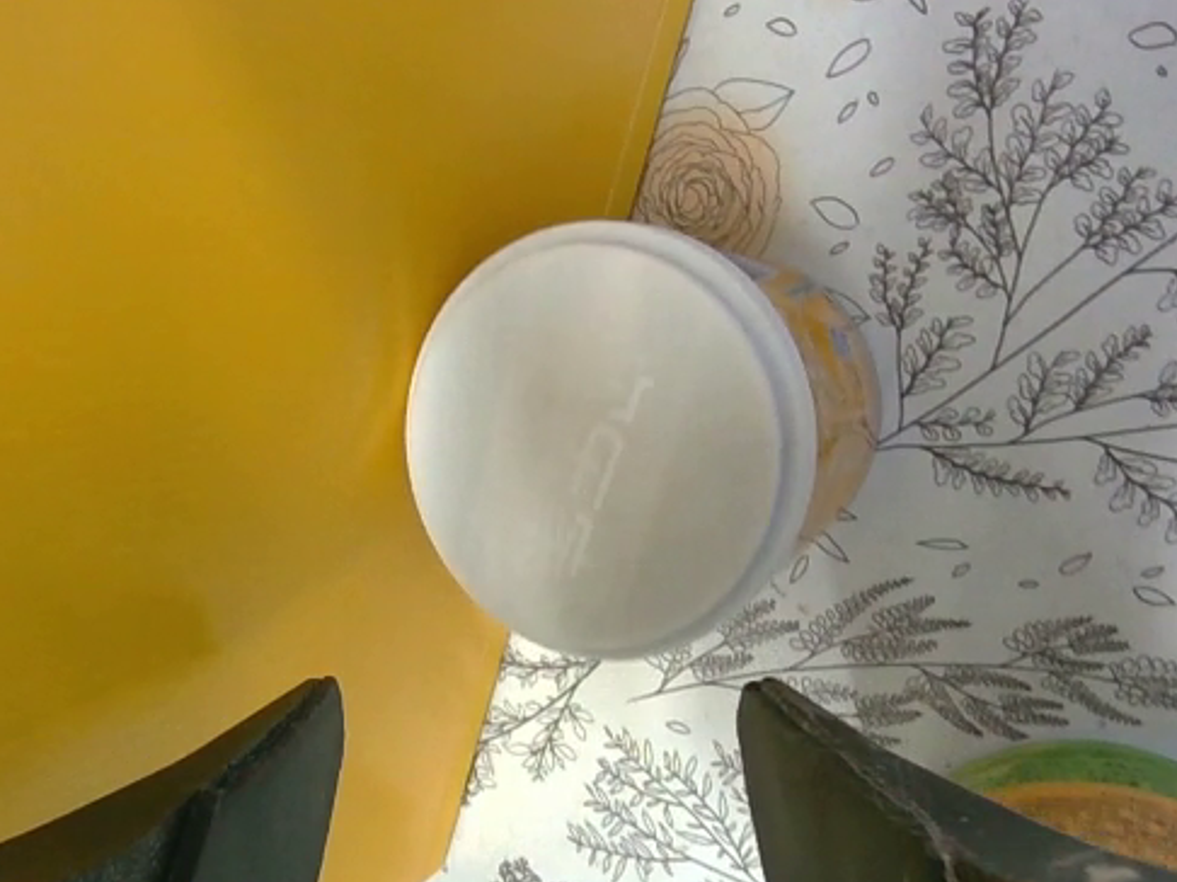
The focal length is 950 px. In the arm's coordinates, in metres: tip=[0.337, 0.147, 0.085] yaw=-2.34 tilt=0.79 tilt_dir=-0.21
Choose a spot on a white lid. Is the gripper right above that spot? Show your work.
White lid: at (616, 430)
Going straight down, the gripper lands at: (707, 588)
Offset right in the picture ≈ 0.011 m, ignoring height (the point only appears left of the landing spot because of the viewpoint)
Offset up in the picture ≈ 0.041 m
Picture right, in the arm's axes = (cos(yaw), sin(yaw)) = (cos(-2.34), sin(-2.34)) = (-0.696, -0.718)
Picture up, in the arm's axes = (-sin(yaw), cos(yaw)) = (0.718, -0.696)
Move = offset right × picture right + offset up × picture up = 0.011 × (-0.696, -0.718) + 0.041 × (0.718, -0.696) = (0.022, -0.036) m
Goal = tip + move = (0.337, 0.147) + (0.022, -0.036) = (0.359, 0.111) m
Distance to move = √(0.022² + (-0.036)²) = 0.042 m
Lined up (within 0.02 m)? 0.042 ≥ 0.02, so no
